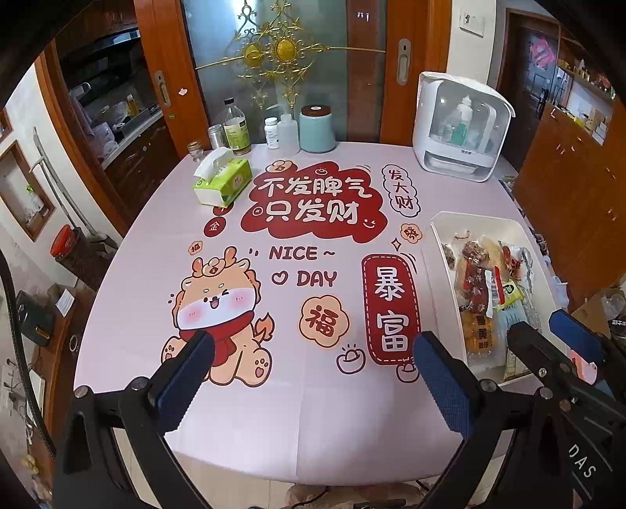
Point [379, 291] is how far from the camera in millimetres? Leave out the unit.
405

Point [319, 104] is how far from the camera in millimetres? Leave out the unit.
660

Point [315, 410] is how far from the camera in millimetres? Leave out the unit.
301

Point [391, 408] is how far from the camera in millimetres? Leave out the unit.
292

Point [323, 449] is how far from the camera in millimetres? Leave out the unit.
266

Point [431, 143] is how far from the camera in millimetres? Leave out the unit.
523

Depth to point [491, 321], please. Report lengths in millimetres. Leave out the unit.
294

